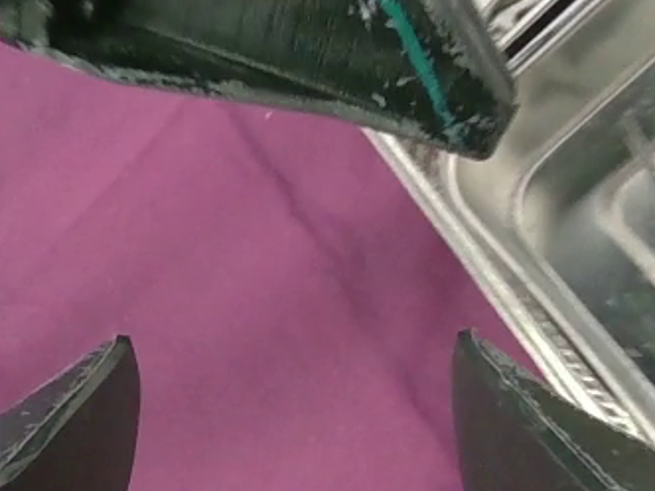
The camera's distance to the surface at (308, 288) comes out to 0.36 metres.
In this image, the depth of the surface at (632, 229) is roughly 0.29 metres.
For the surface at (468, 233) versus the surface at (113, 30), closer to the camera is the surface at (113, 30).
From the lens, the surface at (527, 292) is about 0.24 metres away.
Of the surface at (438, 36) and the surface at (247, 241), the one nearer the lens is the surface at (438, 36).
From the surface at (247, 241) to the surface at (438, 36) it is 0.26 metres.
